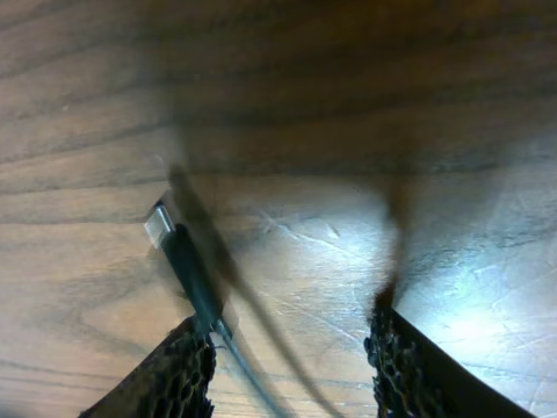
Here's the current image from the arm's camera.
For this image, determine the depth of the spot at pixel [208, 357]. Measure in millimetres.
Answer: Its depth is about 88 millimetres.
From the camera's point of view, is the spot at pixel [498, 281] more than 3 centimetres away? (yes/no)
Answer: Yes
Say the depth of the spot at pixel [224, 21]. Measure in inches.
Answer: About 2.2 inches.
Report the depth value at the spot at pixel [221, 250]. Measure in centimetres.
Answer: Depth: 8.7 centimetres.
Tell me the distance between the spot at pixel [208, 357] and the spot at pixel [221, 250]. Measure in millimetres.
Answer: Estimated: 25 millimetres.
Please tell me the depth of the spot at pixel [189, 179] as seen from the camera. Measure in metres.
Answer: Depth: 0.075 metres.
